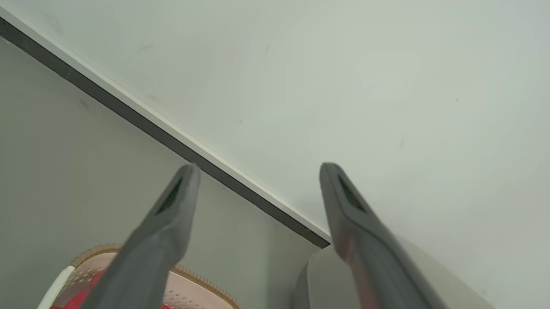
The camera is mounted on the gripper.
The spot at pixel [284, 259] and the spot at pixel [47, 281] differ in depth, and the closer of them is the spot at pixel [47, 281].
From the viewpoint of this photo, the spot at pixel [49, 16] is 58.7 centimetres away.
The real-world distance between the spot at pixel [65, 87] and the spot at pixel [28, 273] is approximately 43.1 centimetres.
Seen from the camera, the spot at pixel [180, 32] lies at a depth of 61.8 centimetres.
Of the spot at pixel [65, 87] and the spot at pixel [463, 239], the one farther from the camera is the spot at pixel [463, 239].
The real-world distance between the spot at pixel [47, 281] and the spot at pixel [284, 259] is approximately 59.5 centimetres.
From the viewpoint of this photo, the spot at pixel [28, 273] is 41.3 centimetres away.
